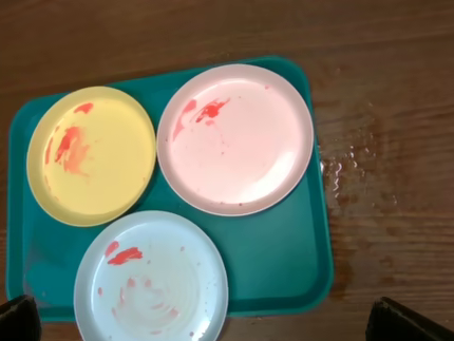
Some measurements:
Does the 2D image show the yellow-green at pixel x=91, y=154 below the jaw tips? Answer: No.
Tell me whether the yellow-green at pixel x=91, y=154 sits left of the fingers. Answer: yes
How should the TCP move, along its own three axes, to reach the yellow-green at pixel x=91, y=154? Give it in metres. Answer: Move the gripper 0.151 metres to the left, 0.079 metres down and 0.366 metres forward.
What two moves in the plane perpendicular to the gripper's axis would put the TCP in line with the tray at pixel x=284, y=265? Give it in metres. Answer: To line the gripper up with the tray at pixel x=284, y=265 in its own frame, it should move 0.093 metres to the right and 0.171 metres down.
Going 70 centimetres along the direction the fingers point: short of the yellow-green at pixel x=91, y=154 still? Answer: no
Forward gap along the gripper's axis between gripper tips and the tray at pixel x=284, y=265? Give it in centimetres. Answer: Still 24.8 centimetres.
